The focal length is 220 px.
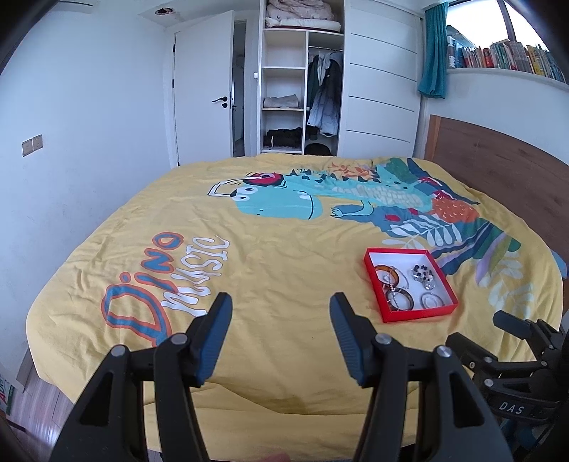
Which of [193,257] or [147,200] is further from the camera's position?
[147,200]

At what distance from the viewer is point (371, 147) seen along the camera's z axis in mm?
1644

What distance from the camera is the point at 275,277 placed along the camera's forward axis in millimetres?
498

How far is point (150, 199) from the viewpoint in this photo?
85.7 centimetres

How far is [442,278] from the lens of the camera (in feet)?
1.47

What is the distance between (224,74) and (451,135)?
194.9 centimetres

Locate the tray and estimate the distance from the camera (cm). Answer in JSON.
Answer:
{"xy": [420, 315], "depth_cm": 37.6}

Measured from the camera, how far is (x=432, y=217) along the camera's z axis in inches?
29.48

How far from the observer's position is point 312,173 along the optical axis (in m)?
1.08

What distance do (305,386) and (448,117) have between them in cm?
188.8

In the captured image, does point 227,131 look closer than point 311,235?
No

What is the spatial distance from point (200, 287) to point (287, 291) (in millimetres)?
191

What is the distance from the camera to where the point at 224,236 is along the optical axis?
2.040ft

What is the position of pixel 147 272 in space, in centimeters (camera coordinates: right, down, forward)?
(-33.6, 8.2, 46.8)

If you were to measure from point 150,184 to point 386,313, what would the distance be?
4.128ft

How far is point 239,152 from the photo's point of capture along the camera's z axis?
6.897ft

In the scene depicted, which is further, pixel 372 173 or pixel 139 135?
pixel 139 135

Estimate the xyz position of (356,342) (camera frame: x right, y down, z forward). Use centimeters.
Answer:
(3.1, 4.3, 8.0)
